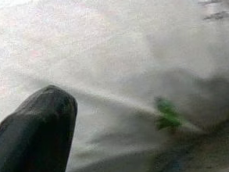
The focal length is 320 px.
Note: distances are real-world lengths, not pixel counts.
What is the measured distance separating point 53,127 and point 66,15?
1.202ft

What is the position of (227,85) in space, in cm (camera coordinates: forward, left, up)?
(43.1, -15.8, 0.1)

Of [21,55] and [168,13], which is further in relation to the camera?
[168,13]

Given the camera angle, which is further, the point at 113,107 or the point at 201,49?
the point at 201,49

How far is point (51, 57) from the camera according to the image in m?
0.369

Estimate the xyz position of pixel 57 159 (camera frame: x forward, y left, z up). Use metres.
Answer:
(0.088, 0.015, -0.020)

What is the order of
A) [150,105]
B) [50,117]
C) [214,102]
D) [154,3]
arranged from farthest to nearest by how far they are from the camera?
[154,3] → [214,102] → [150,105] → [50,117]

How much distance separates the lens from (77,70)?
1.183 feet

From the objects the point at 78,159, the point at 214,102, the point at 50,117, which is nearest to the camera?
the point at 50,117

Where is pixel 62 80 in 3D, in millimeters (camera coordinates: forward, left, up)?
(350, 55, 5)

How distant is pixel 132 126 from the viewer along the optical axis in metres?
0.347

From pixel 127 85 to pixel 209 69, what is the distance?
126 millimetres

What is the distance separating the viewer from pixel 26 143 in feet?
0.230

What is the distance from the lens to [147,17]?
1.459 feet

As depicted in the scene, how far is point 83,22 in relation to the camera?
418 mm

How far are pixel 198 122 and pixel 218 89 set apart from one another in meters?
0.053

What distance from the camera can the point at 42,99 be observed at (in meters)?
0.088

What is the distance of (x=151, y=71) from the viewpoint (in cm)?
38.2

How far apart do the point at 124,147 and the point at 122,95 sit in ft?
0.187

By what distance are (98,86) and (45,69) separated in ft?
0.198

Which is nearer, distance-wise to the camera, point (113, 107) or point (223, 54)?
point (113, 107)

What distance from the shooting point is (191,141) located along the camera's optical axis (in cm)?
42.4

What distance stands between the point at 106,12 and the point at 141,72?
11.4 centimetres
